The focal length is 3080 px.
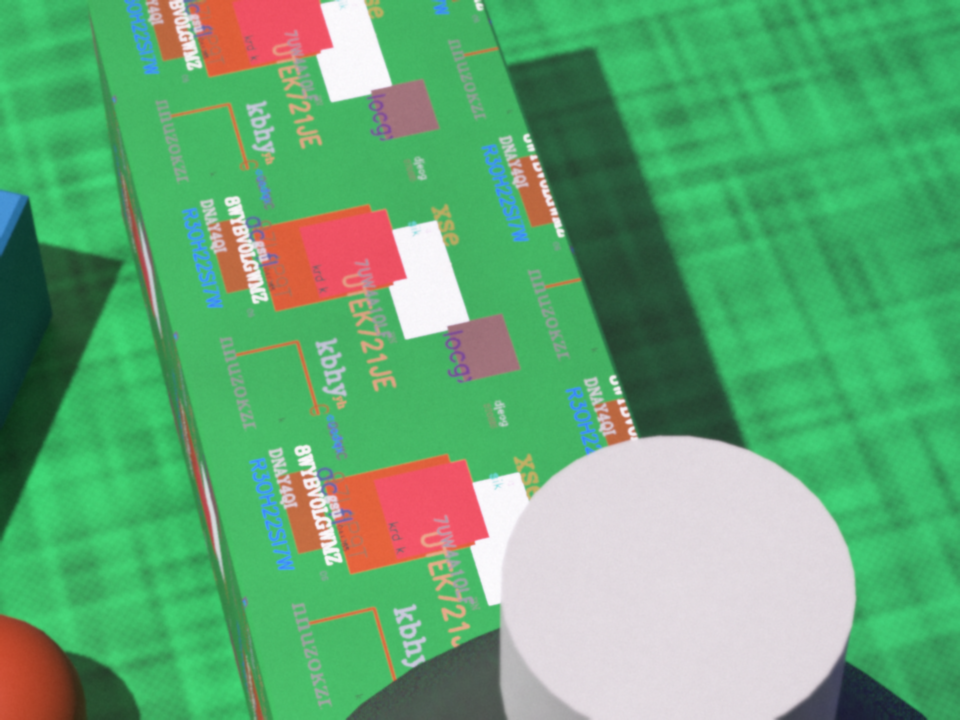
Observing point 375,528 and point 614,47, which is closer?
point 375,528

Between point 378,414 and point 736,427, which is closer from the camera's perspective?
point 378,414

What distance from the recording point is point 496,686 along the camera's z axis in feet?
0.91

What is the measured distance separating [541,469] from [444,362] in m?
0.03

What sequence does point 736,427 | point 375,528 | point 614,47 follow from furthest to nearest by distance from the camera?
point 614,47, point 736,427, point 375,528

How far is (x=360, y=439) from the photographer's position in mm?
556

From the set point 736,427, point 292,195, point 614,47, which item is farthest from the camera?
point 614,47

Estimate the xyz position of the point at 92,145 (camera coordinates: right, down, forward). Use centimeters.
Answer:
(-8.7, -4.8, 68.9)

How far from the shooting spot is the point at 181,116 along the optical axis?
600 mm

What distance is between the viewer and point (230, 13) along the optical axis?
615 mm

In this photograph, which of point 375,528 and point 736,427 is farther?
point 736,427

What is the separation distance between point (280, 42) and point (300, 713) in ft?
0.49

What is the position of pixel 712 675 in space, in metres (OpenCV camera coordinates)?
(0.019, 0.026, 0.255)

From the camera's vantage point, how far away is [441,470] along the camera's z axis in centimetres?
55.2

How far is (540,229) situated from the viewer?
584 mm

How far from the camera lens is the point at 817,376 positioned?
65.2 centimetres

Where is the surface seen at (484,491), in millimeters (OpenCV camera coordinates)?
(1, 23, 550)

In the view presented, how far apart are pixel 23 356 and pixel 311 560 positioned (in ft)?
0.43

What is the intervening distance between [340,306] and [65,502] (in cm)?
9.4

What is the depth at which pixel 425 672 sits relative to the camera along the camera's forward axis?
1.063 ft

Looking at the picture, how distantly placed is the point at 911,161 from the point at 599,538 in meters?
0.43

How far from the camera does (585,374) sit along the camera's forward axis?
564 mm

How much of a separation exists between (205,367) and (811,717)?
318mm
